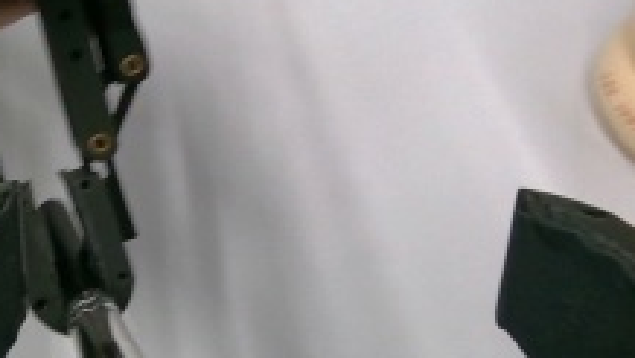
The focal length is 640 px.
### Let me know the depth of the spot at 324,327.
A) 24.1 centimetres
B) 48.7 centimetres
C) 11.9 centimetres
A

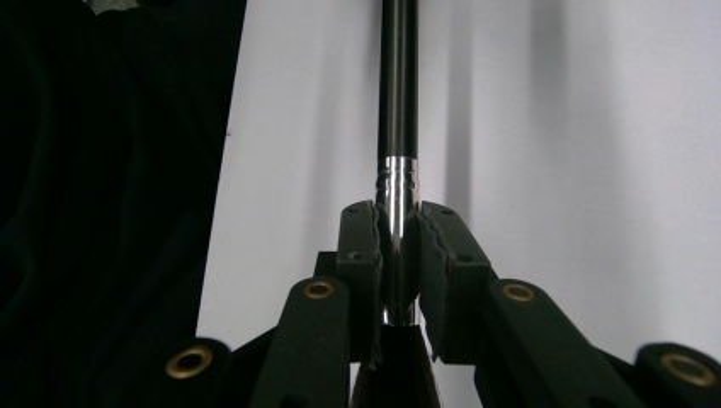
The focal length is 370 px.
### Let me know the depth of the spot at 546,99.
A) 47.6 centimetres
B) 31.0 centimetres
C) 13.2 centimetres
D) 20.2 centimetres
D

